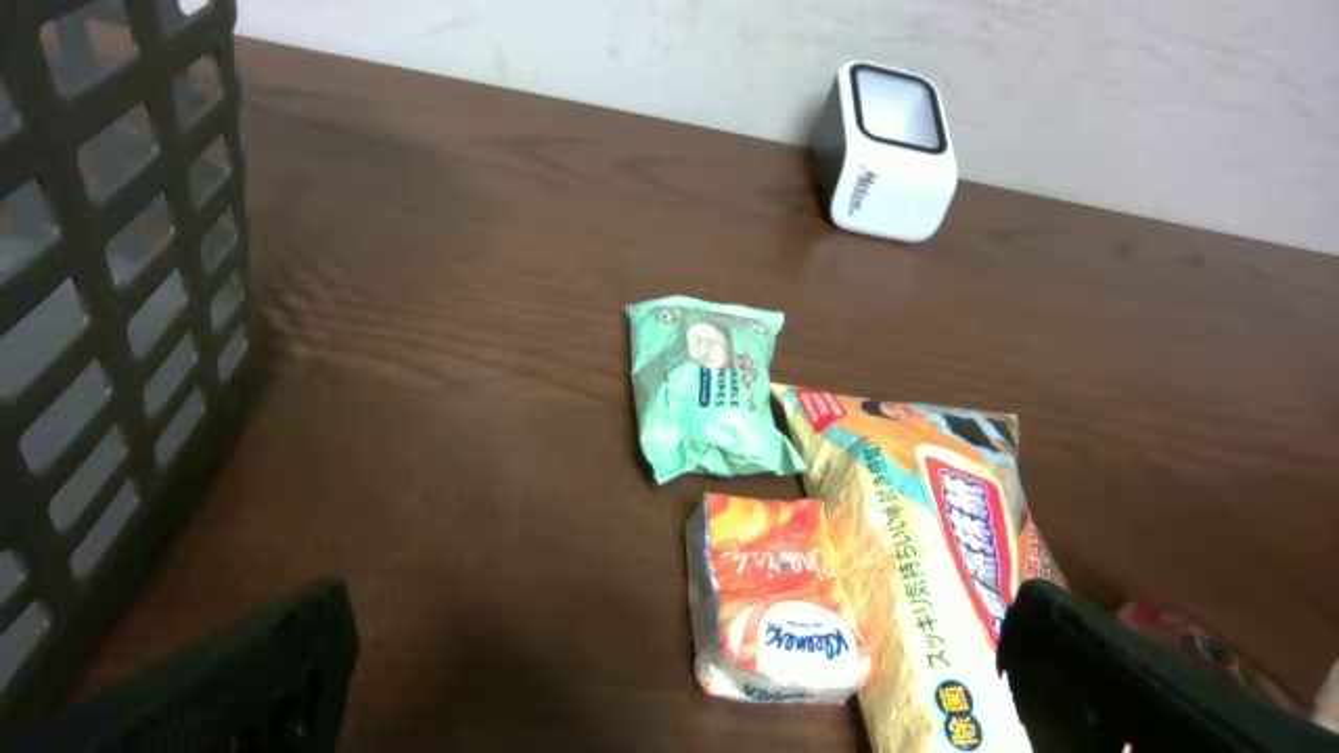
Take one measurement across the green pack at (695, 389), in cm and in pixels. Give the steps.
Physical size: about 6.2 cm
Edge pixels: (634, 397), (769, 380)
Size in pixels = sqrt((769 - 634)^2 + (397 - 380)^2) = 136 px
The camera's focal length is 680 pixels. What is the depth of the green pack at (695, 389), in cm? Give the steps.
Depth = focal length * physical size / size in pixels = 680 * 6.2 / 136 = 31.0 cm
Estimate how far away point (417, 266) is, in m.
0.36
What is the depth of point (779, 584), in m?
0.24
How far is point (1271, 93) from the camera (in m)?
0.59
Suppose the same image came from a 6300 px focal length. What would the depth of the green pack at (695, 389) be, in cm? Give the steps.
Depth = focal length * physical size / size in pixels = 6300 * 6.2 / 136 = 287.2 cm
